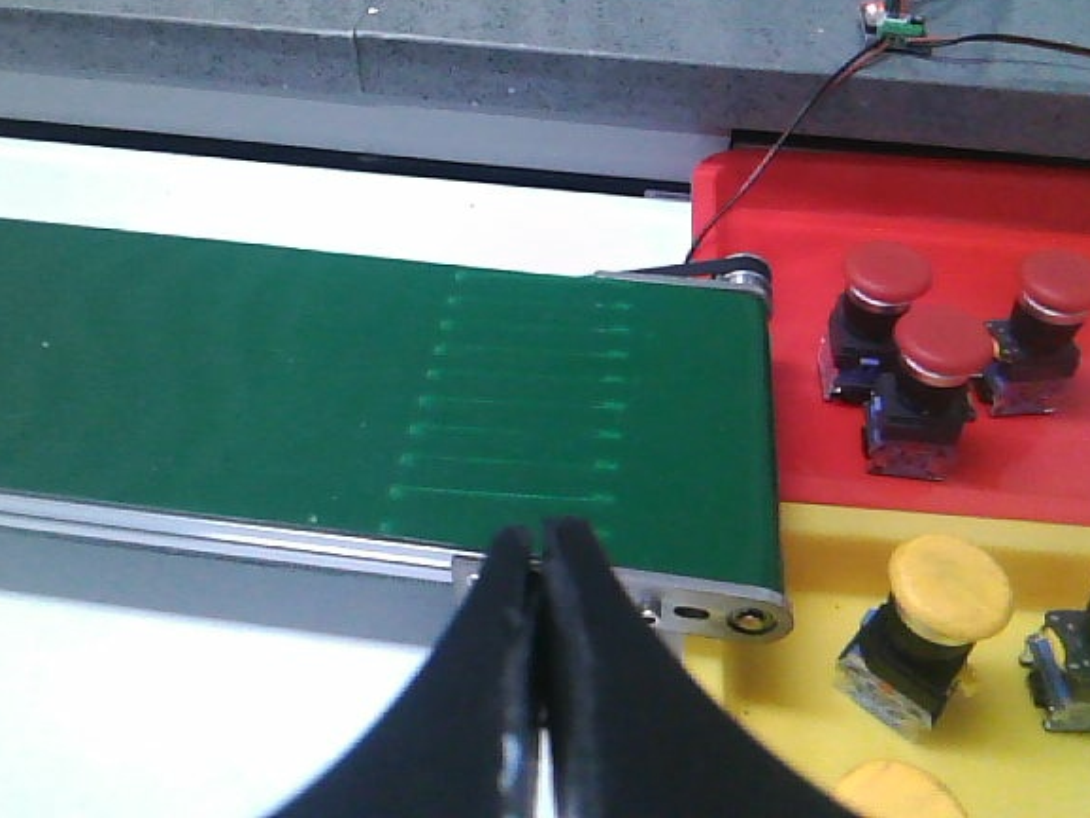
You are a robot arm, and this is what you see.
Query: If you read the image row by row starting at the bottom edge, which of the yellow cap at pixel (951, 592) or the red button at pixel (892, 274) comes up first?
Result: The yellow cap
Query: Would tapping the yellow cap at pixel (951, 592) from the left move it closer to the middle of the image?
Result: No
Query: Gust hitting the red button at pixel (892, 274) on its centre-facing side: would it move right or left in the photo?
Result: Right
